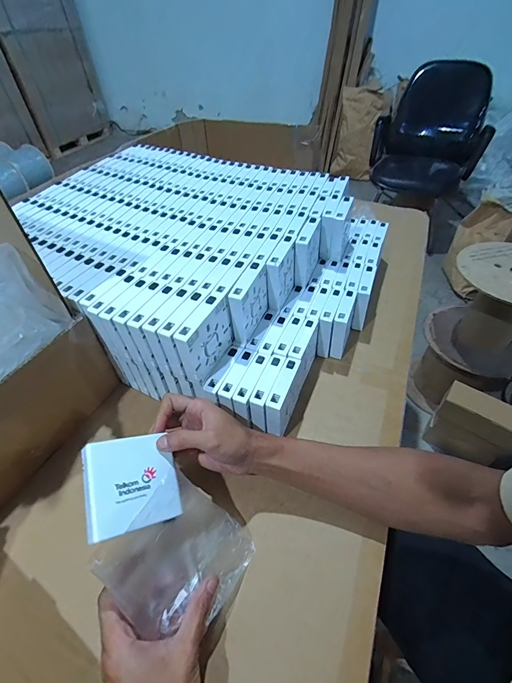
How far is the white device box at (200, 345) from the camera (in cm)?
42.4
